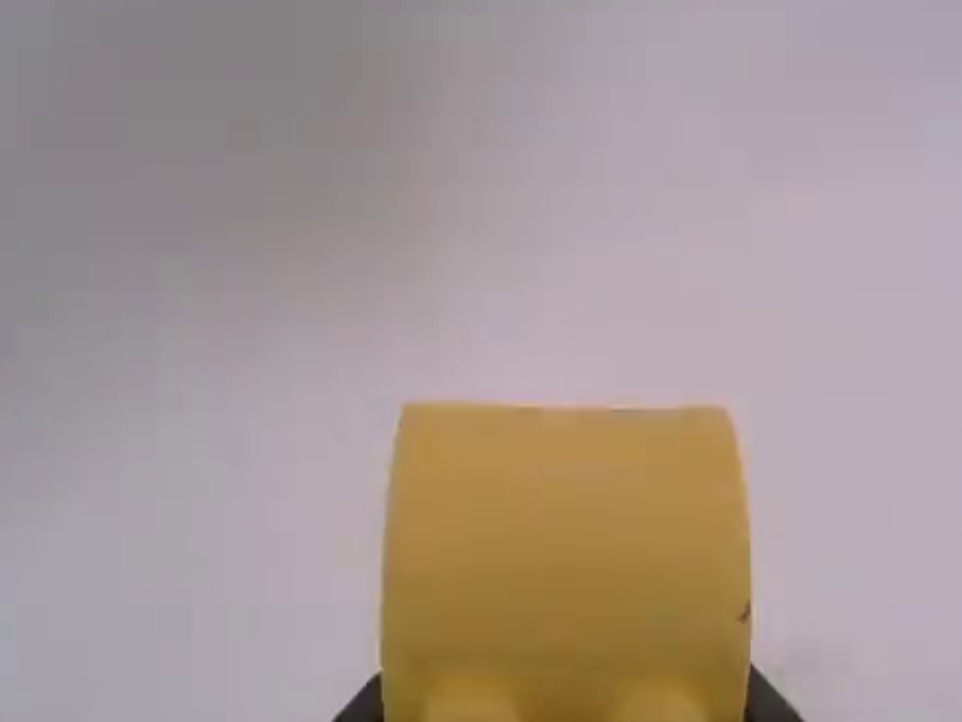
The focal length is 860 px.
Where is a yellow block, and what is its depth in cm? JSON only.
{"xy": [568, 603], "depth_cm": 7.3}
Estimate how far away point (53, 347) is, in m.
0.166
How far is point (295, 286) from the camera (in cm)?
17.3
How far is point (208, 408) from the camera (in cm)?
17.8
